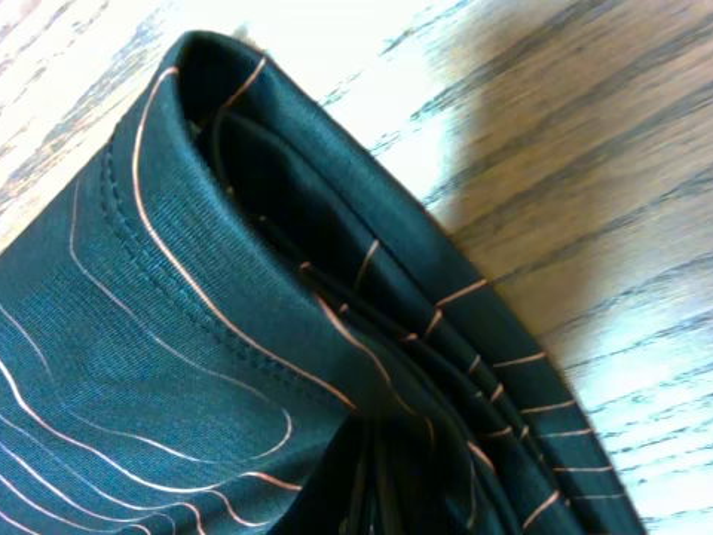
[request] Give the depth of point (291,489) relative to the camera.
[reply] 9.9 cm
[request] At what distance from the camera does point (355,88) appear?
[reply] 7.5 cm
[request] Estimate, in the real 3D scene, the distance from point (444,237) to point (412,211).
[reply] 0.7 cm
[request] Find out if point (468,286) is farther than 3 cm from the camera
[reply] yes
